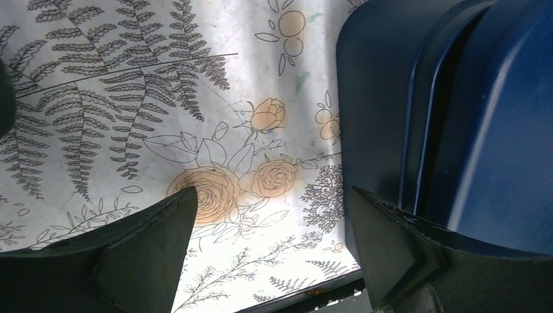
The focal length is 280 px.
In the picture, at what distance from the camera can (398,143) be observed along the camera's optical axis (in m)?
0.114

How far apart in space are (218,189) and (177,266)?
0.159 feet

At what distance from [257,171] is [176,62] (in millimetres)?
69

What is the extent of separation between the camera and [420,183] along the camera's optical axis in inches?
4.40

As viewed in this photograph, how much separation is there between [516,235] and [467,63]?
106 millimetres

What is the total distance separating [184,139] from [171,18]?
0.174ft

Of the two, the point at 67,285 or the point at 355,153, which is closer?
the point at 67,285

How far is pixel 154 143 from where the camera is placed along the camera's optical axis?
0.132 metres

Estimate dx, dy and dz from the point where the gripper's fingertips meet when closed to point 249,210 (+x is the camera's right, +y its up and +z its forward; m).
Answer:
(-0.015, -0.012, 0.021)

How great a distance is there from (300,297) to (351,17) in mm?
214

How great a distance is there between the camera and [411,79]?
0.098m

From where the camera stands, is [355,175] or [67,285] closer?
[67,285]

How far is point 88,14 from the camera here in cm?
10.1

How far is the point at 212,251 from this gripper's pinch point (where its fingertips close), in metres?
0.061

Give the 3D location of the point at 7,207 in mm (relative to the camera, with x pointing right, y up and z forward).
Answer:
(-121, -21, 124)

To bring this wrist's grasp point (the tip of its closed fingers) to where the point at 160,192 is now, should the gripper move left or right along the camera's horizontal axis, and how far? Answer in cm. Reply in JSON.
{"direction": "left", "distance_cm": 5.8}

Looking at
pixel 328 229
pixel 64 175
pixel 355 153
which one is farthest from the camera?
pixel 328 229

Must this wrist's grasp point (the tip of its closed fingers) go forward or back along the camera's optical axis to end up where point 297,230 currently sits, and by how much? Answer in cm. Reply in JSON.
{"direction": "forward", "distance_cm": 4.3}

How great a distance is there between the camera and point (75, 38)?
0.338ft

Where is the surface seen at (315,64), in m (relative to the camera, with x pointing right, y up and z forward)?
(0.019, 0.047, 0.139)

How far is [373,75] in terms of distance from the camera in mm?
117

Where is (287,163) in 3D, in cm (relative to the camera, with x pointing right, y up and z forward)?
(0.5, -0.3, 16.3)

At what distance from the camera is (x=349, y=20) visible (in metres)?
0.131

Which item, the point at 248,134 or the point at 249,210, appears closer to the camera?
the point at 248,134

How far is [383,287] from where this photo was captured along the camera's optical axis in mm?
102

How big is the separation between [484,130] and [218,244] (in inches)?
5.85

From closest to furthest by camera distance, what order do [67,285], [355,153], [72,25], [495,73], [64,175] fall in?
[67,285] < [495,73] < [72,25] < [64,175] < [355,153]
